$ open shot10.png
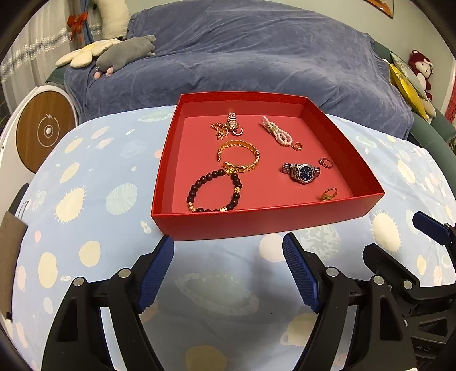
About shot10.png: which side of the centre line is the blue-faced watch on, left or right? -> Right.
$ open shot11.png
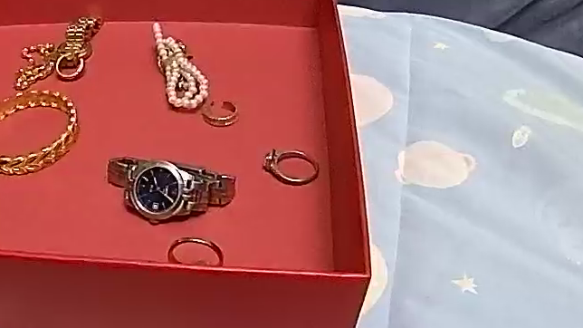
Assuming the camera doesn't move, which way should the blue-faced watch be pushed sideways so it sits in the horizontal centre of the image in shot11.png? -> Right.
